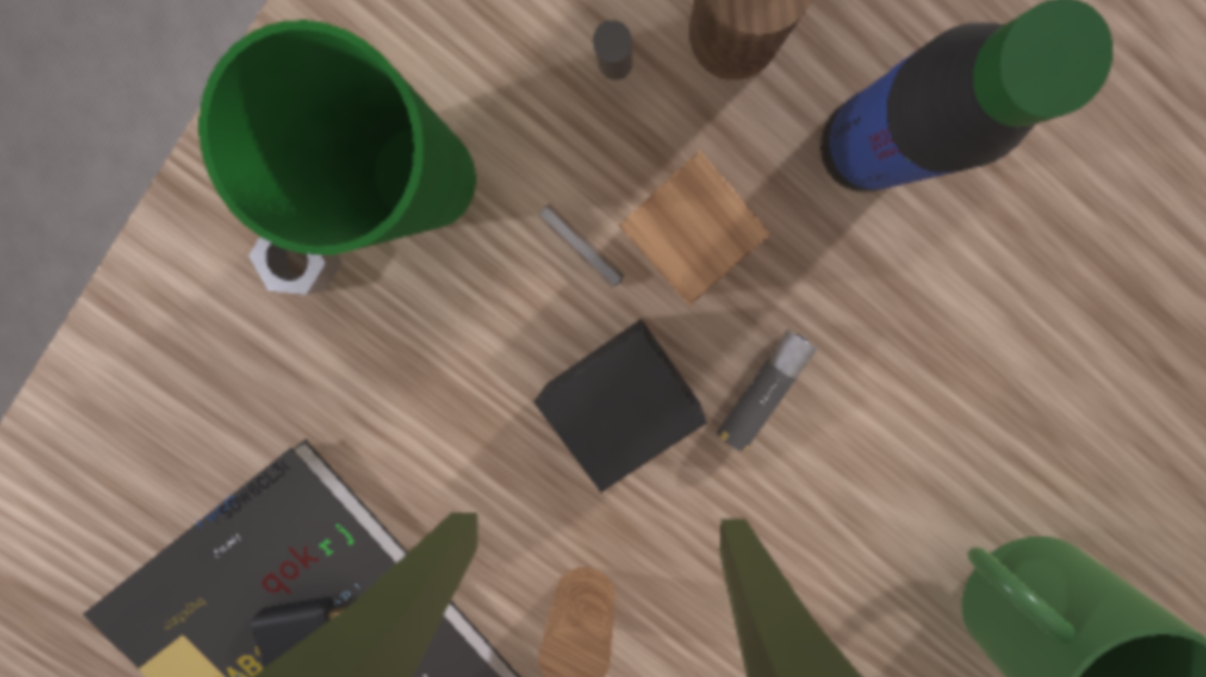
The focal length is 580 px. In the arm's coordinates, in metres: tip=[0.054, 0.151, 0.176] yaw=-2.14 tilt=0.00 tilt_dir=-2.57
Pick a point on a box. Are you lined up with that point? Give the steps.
Box: pixel (620, 406)
Going straight down, the gripper lands at: (618, 402)
Gap right in the picture ≈ 0.001 m
Gap up in the picture ≈ -0.002 m
Picture right, in the arm's axes = (cos(yaw), sin(yaw)) = (cos(-2.14), sin(-2.14)) = (-0.539, -0.842)
Picture up, in the arm's axes = (-sin(yaw), cos(yaw)) = (0.842, -0.539)
Move = gap right · picture right + gap up · picture up = 0.001 · (-0.539, -0.842) + (-0.002) · (0.842, -0.539) = (-0.002, 0.000) m
Goal = tip + move = (0.054, 0.151) + (-0.002, 0.000) = (0.052, 0.151) m
Distance to move = √((-0.002)² + 0.000²) = 0.002 m
Lined up (within 0.02 m)? 0.002 < 0.02, so yes
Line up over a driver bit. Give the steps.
Driver bit: pixel (580, 246)
Going straight down, the gripper lands at: (618, 402)
Gap right in the picture ≈ -0.022 m
Gap up in the picture ≈ 0.071 m
Picture right, in the arm's axes = (cos(yaw), sin(yaw)) = (cos(-2.14), sin(-2.14)) = (-0.539, -0.842)
Picture up, in the arm's axes = (-sin(yaw), cos(yaw)) = (0.842, -0.539)
Move = gap right · picture right + gap up · picture up = -0.022 · (-0.539, -0.842) + 0.071 · (0.842, -0.539) = (0.072, -0.020) m
Goal = tip + move = (0.054, 0.151) + (0.072, -0.020) = (0.126, 0.131) m
Distance to move = √(0.072² + (-0.020)²) = 0.075 m
Lined up before moving (within 0.02 m)? 0.075 ≥ 0.02, so no
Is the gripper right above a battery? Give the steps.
Battery: pixel (766, 389)
Going straight down, the gripper lands at: (618, 402)
Gap right in the picture ≈ 0.073 m
Gap up in the picture ≈ 0.003 m
Picture right, in the arm's axes = (cos(yaw), sin(yaw)) = (cos(-2.14), sin(-2.14)) = (-0.539, -0.842)
Picture up, in the arm's axes = (-sin(yaw), cos(yaw)) = (0.842, -0.539)
Move = gap right · picture right + gap up · picture up = 0.073 · (-0.539, -0.842) + 0.003 · (0.842, -0.539) = (-0.037, -0.063) m
Goal = tip + move = (0.054, 0.151) + (-0.037, -0.063) = (0.017, 0.088) m
Distance to move = √((-0.037)² + (-0.063)²) = 0.073 m
Lined up (within 0.02 m)? 0.073 ≥ 0.02, so no
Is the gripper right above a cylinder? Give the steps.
Cylinder: pixel (577, 630)
Going straight down, the gripper lands at: (618, 402)
Gap right in the picture ≈ -0.017 m
Gap up in the picture ≈ -0.109 m
Picture right, in the arm's axes = (cos(yaw), sin(yaw)) = (cos(-2.14), sin(-2.14)) = (-0.539, -0.842)
Picture up, in the arm's axes = (-sin(yaw), cos(yaw)) = (0.842, -0.539)
Move = gap right · picture right + gap up · picture up = -0.017 · (-0.539, -0.842) + (-0.109) · (0.842, -0.539) = (-0.083, 0.073) m
Goal = tip + move = (0.054, 0.151) + (-0.083, 0.073) = (-0.029, 0.224) m
Distance to move = √((-0.083)² + 0.073²) = 0.111 m
Lined up (within 0.02 m)? 0.111 ≥ 0.02, so no
